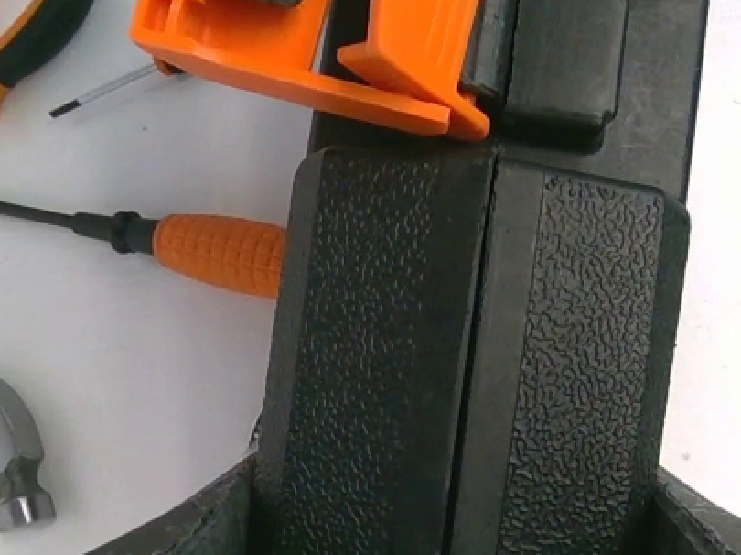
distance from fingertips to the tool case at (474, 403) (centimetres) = 4
